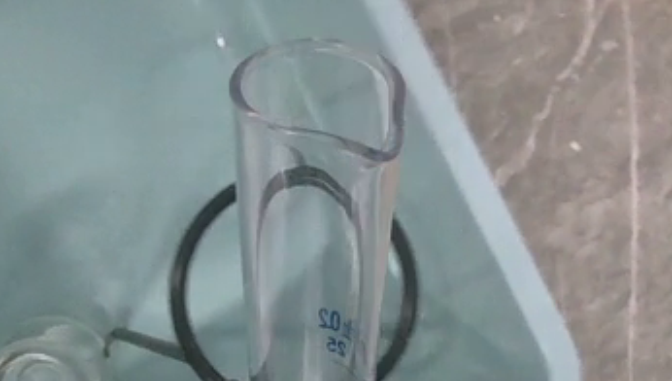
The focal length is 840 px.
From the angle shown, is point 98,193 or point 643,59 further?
point 643,59

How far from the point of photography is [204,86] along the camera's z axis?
0.39 metres

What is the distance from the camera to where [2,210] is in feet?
1.21

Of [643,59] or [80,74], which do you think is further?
[643,59]

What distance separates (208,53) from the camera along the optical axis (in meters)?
0.39

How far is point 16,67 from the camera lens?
0.37 m

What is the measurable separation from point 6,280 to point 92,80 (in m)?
0.10

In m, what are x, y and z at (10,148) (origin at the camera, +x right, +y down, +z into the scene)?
(-0.141, -0.017, 0.372)

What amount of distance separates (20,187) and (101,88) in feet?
0.18

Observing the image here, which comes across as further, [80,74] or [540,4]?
[540,4]

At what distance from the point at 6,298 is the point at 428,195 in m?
0.20

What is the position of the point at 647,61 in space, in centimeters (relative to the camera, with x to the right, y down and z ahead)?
(16.1, -6.6, 44.2)

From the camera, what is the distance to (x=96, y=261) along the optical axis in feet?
1.24

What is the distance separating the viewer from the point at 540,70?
0.43 metres

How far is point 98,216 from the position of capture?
0.38 m

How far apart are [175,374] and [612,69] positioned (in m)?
0.27

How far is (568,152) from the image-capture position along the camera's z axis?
43.0cm

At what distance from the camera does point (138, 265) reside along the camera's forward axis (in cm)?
38.0

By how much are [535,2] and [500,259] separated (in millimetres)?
207

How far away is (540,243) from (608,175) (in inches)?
2.02

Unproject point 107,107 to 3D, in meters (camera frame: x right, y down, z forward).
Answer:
(-0.101, -0.036, 0.381)
